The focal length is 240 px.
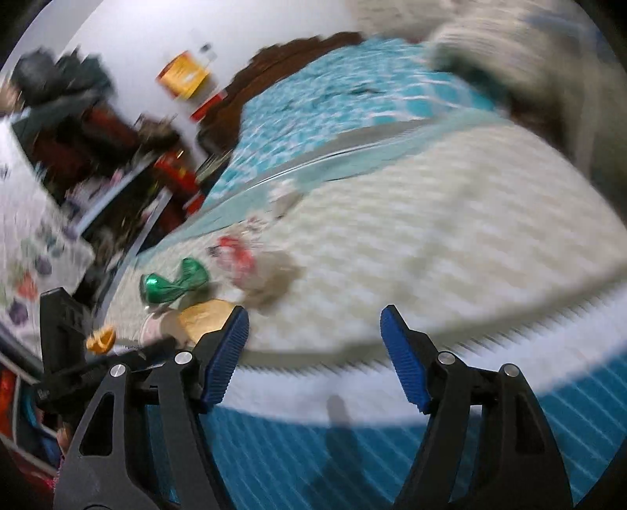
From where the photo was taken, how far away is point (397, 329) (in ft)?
0.316

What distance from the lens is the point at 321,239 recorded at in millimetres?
289

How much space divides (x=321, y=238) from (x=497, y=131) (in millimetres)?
301

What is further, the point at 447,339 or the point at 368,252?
the point at 368,252

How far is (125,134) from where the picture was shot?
48.93 inches

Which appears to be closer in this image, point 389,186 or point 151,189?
point 389,186

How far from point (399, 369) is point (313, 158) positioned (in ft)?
1.411

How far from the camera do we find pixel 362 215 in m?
0.282

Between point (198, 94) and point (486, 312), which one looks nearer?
point (486, 312)

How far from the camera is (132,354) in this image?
147 millimetres

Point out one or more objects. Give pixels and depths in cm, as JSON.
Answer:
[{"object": "red wrapper", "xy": [235, 255], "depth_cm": 23.4}, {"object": "blanket", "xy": [450, 243], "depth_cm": 18.8}, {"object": "green can", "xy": [160, 289], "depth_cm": 25.9}, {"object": "biscuit", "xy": [203, 317], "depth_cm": 26.0}]

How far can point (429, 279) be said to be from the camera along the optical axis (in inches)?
6.98

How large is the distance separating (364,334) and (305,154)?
1.326 feet

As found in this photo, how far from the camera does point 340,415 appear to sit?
139 mm

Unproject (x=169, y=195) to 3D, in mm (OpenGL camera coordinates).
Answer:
(-1203, 474, -1725)

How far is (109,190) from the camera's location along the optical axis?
1.152 metres

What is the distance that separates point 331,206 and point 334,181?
71mm

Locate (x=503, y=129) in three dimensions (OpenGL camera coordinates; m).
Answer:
(0.273, 0.177, -0.232)
